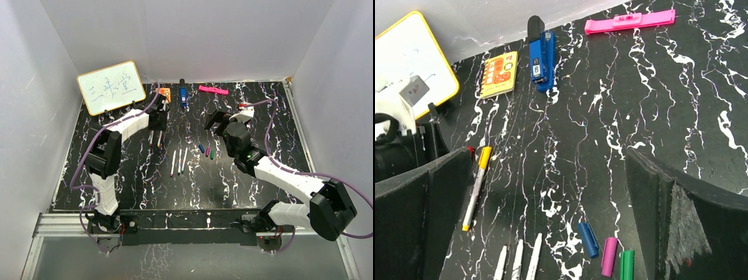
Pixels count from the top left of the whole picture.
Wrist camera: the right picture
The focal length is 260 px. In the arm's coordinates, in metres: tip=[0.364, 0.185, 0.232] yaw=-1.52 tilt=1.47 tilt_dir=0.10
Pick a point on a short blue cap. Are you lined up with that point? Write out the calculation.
Short blue cap: pixel (587, 240)
Where the gripper would land if lowered vertically: (632, 225)
Gap right in the image: about -0.055 m
Gap up in the image: about -0.014 m
Image right, in the arm's axes = (cos(yaw), sin(yaw)) = (cos(-1.52), sin(-1.52)) = (0.051, -0.999)
Image up, in the arm's axes = (-sin(yaw), cos(yaw)) = (0.999, 0.051)
Move = gap right * image right + gap up * image up = -0.055 * (0.051, -0.999) + (-0.014) * (0.999, 0.051) = (-0.017, 0.054) m
Goal = tip + move = (0.364, 0.185) + (-0.017, 0.054) = (0.347, 0.239) m
Length of the move = sqrt((-0.017)^2 + 0.054^2) = 0.057 m
Lined up (within 0.02 m)? 0.057 >= 0.02, so no
